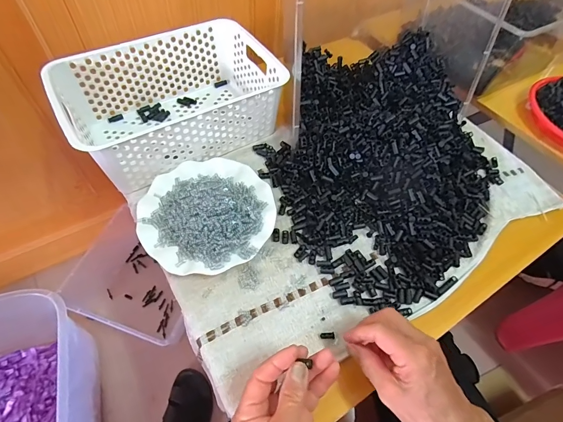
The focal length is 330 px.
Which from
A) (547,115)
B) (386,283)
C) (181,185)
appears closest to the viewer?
(386,283)

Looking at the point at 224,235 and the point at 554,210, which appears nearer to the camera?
the point at 224,235

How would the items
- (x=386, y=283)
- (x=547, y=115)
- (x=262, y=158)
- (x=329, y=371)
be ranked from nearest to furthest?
(x=329, y=371)
(x=386, y=283)
(x=262, y=158)
(x=547, y=115)

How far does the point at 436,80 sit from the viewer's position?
1.773 ft

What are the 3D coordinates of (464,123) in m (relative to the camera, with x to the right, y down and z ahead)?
(0.338, -0.161, 0.606)

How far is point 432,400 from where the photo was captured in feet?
0.936

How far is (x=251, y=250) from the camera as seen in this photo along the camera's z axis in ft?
1.399

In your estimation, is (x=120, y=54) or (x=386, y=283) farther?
(x=120, y=54)

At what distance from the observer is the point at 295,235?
45.7 centimetres

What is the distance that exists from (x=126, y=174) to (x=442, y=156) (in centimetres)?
45.8

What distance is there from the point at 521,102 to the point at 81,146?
787 mm

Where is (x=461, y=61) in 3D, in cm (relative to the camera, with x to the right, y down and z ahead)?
(39.9, -33.2, 72.7)

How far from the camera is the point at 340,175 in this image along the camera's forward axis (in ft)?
1.652

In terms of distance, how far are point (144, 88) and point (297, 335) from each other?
1.558 feet

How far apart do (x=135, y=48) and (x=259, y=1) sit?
0.293 metres

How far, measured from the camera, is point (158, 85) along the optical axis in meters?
0.575

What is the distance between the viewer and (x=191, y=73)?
23.37 inches

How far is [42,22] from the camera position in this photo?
1.682 feet

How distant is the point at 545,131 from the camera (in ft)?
2.019

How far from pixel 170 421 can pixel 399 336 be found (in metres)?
0.615

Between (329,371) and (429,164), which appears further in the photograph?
(429,164)

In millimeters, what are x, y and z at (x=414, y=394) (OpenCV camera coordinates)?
(118, 163, 293)

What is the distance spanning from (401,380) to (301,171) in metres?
0.305
